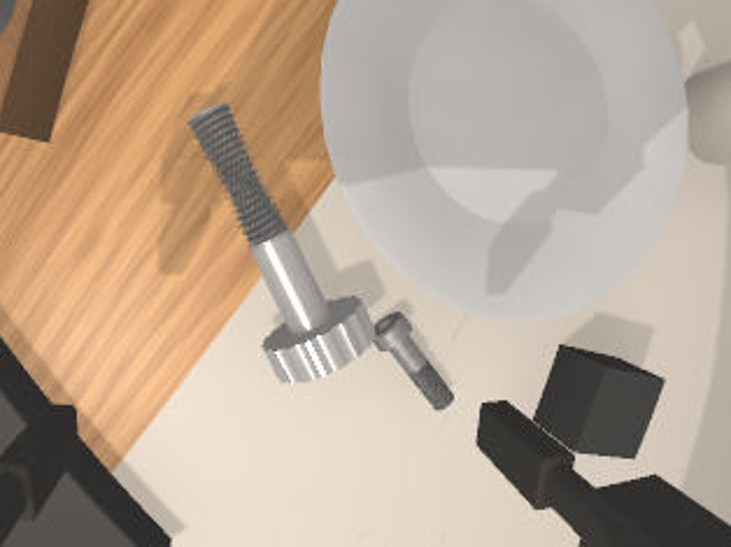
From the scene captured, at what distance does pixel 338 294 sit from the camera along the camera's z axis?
0.222 meters

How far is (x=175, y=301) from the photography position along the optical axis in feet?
0.681

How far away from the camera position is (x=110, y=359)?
0.205 m

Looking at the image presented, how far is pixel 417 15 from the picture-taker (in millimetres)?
205

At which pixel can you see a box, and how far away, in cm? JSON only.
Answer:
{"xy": [15, 61], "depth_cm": 13.5}

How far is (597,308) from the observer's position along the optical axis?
0.251m

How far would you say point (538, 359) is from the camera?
247 millimetres

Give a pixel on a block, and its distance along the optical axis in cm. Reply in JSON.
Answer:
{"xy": [597, 403], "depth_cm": 21.5}

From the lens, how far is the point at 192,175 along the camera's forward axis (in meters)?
0.202

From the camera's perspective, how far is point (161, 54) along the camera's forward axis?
192mm

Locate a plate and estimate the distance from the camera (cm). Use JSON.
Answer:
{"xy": [504, 110], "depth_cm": 22.2}

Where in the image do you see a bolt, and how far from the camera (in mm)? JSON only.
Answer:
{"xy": [410, 359], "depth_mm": 219}
